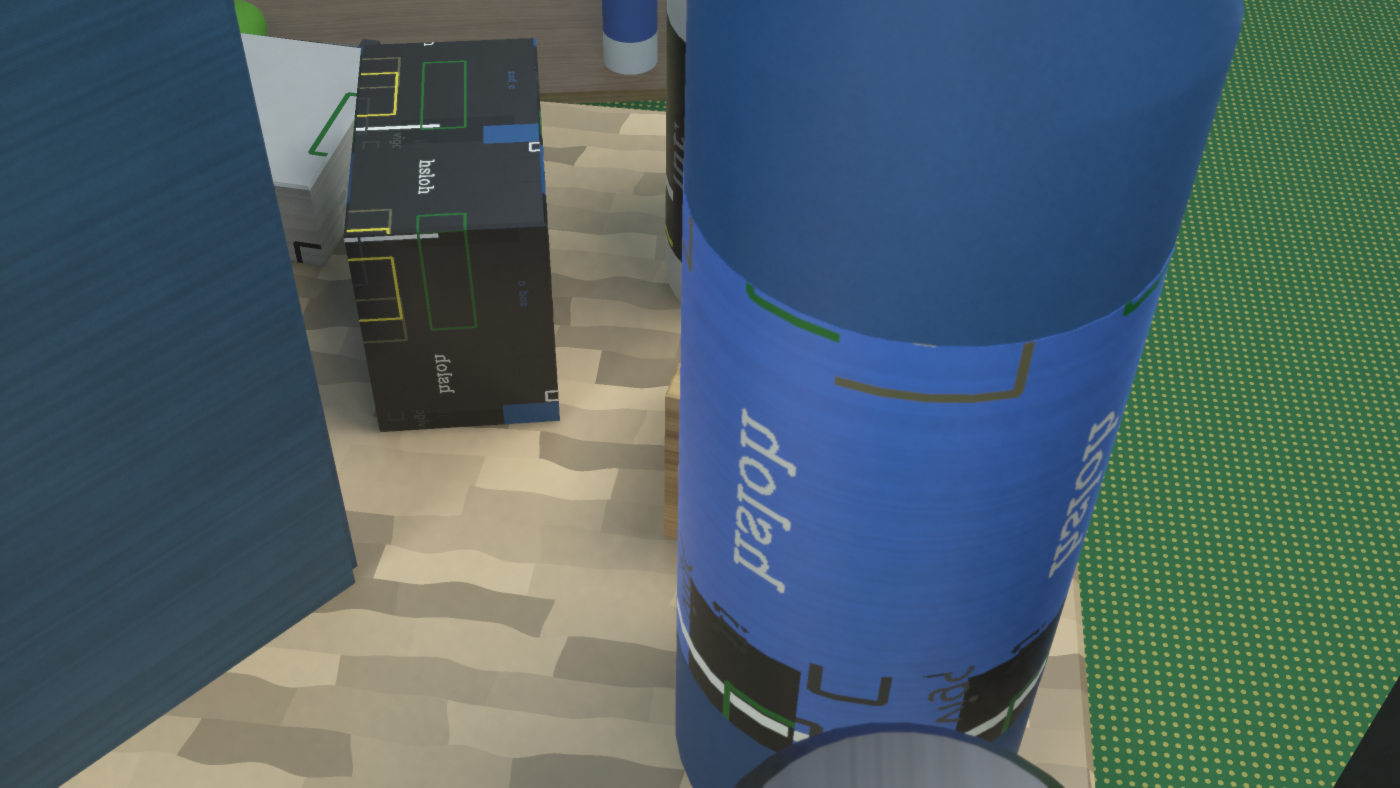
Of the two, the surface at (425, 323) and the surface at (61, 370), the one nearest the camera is the surface at (61, 370).
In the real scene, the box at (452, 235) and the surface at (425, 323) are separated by 2.9 cm, point to point.
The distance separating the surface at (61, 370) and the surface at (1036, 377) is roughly 17.0 cm.
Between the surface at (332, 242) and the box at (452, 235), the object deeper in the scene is the surface at (332, 242).
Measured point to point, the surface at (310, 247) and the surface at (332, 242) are 0.9 cm apart.
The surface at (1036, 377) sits 21.4 cm from the camera.
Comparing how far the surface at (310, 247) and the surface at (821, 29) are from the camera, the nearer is the surface at (821, 29).
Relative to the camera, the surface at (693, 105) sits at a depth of 21.3 cm.
